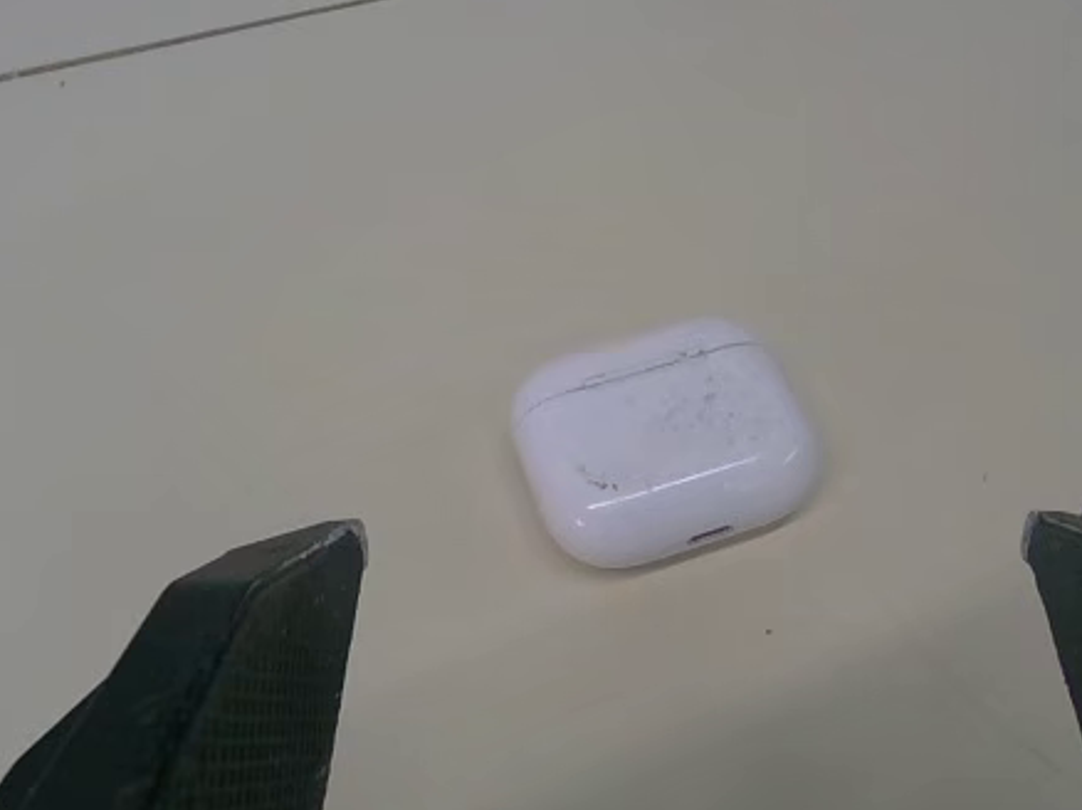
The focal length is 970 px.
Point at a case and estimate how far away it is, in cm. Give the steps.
Location: (665, 440)
Edge pixels: (532, 485), (799, 402)
Span in the image = √((799 - 532)² + (485 - 402)²) = 280 px
Actual span ≈ 5.2 cm
Distance from the camera = focal length × actual span / span in the image = 970 × 5.2 / 280 = 18.0 cm
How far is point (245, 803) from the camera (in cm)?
6.8
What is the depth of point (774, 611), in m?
0.16
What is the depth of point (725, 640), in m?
0.16
